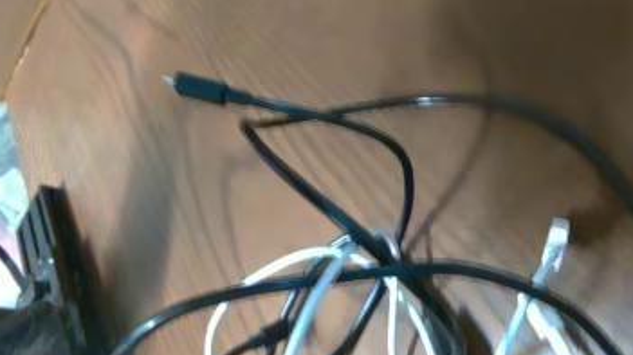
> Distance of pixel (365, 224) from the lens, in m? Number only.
0.292
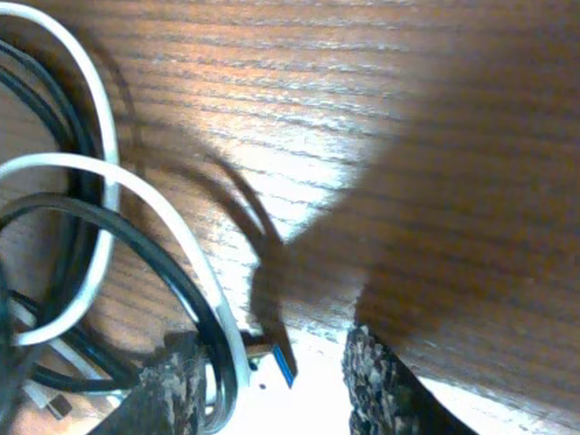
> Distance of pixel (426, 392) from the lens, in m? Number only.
0.071
